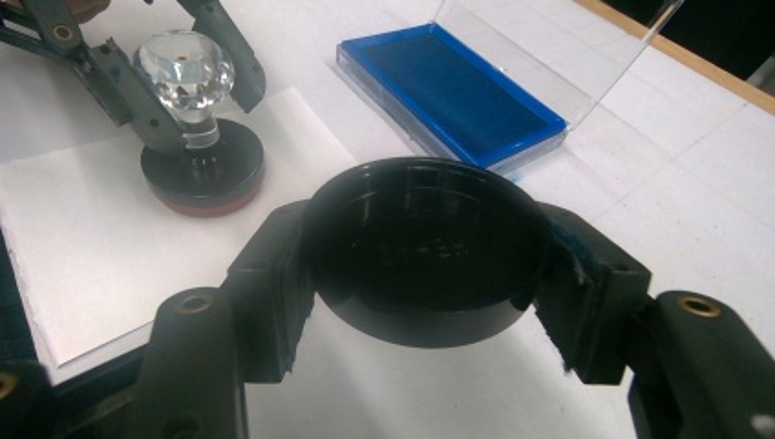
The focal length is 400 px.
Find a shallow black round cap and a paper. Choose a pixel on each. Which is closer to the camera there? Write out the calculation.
Shallow black round cap: pixel (426, 233), depth ≈ 11.8 cm
Paper: pixel (108, 251), depth ≈ 16.2 cm
Depths: 11.8 < 16.2
Closer: shallow black round cap
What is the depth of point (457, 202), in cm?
12.5
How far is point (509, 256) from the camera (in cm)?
10.2
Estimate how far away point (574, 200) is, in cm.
22.7
